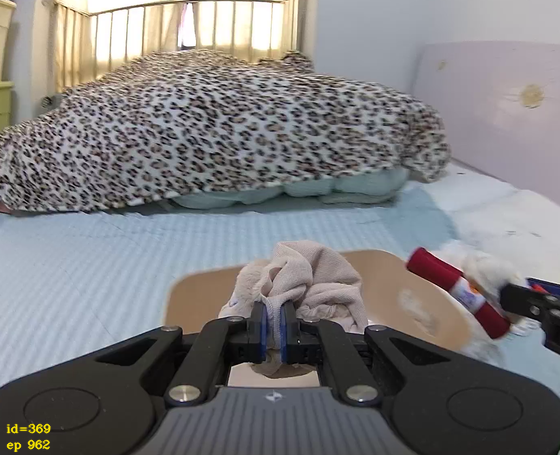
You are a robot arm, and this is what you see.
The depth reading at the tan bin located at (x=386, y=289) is 0.398 m.
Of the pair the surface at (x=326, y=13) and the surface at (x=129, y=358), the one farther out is the surface at (x=326, y=13).
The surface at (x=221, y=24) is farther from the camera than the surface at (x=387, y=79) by 0.306 m.
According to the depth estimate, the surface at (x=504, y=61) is 0.766 m from the camera.
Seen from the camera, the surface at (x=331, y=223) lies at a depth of 0.739 m.
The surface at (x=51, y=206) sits 0.682 m from the camera.
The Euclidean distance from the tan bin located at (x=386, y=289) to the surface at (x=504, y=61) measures 1.056 m.
